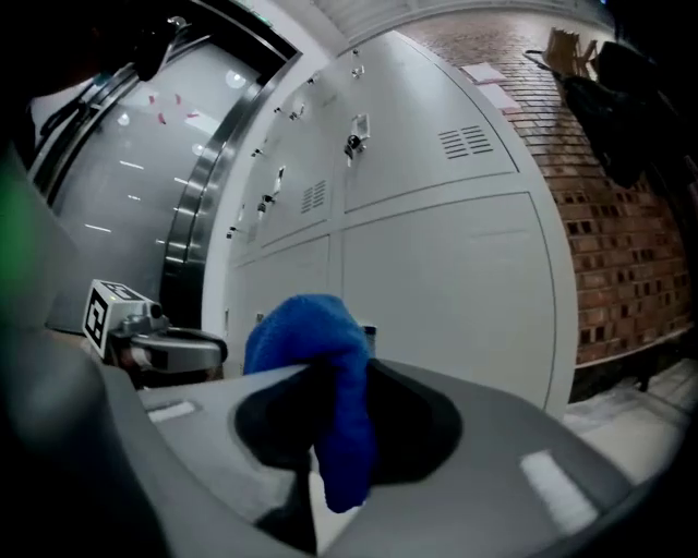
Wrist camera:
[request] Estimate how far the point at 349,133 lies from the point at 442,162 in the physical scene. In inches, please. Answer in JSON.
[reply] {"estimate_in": 9.5}
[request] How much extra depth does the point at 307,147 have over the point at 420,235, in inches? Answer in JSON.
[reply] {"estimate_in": 7.9}
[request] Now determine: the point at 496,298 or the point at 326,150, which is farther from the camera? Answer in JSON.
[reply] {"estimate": "point at 326,150"}
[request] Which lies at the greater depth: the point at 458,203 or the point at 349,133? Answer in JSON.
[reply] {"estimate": "point at 349,133"}
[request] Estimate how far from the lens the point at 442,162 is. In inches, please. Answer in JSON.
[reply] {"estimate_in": 7.3}
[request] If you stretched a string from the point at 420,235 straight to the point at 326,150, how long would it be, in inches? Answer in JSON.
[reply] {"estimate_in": 12.8}
